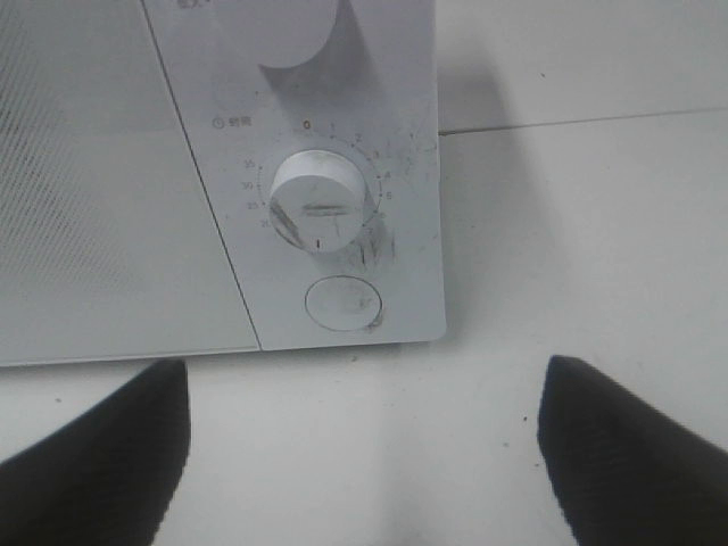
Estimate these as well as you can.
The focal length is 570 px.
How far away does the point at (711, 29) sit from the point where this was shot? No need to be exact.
Roughly 23 inches from the viewpoint.

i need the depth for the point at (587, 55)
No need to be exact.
23 inches or so.

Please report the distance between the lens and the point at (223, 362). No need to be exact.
Its depth is about 12 inches.

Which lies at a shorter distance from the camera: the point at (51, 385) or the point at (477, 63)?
The point at (51, 385) is in front.

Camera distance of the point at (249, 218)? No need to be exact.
Around 9 inches.

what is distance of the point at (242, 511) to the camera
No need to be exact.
I'd estimate 9 inches.

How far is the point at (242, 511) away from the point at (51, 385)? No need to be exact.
Close to 6 inches.

